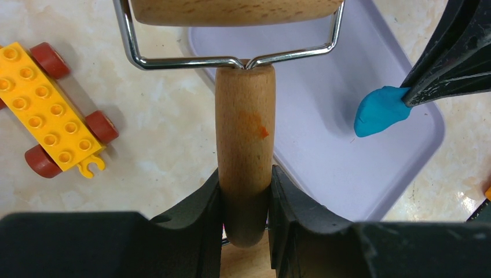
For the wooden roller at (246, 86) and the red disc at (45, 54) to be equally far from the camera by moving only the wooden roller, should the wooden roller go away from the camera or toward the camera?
away from the camera
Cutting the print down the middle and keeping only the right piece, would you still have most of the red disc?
no
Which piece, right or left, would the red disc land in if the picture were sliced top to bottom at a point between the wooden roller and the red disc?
left
